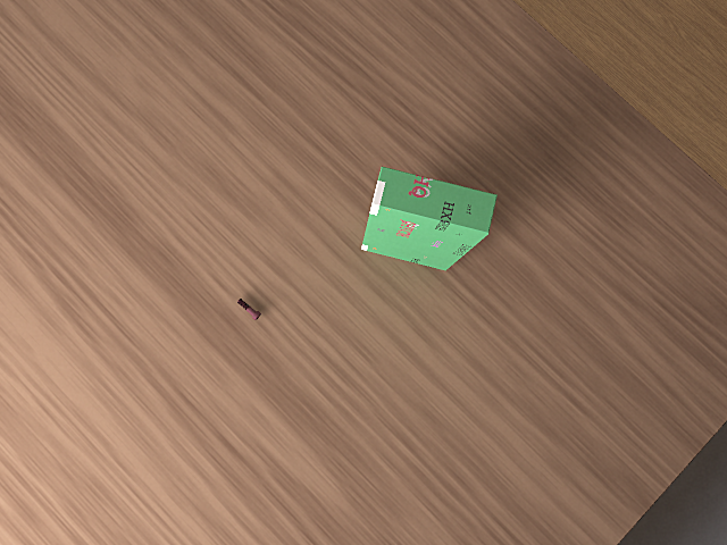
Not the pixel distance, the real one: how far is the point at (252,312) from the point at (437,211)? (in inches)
9.6 in
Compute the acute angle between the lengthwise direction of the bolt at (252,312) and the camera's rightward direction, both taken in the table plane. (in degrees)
40°
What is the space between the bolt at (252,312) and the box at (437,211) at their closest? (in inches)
4.7 in
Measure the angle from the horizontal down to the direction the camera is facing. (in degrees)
81°
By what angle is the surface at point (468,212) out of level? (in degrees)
0°
